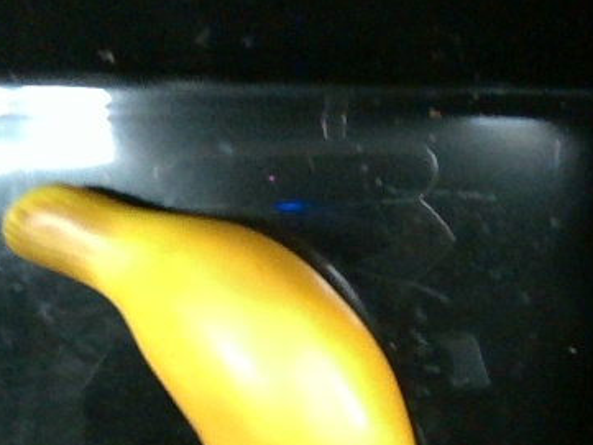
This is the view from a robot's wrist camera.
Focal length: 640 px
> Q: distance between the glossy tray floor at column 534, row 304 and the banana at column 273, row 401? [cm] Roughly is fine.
7 centimetres.
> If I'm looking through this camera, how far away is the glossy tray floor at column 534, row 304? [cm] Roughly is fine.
14 centimetres.
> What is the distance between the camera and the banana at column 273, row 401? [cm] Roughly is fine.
10 centimetres.
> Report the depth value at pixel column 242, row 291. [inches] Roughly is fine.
4 inches.
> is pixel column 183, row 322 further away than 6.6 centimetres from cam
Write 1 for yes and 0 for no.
1
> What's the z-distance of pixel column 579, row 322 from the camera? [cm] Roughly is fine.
14 centimetres.
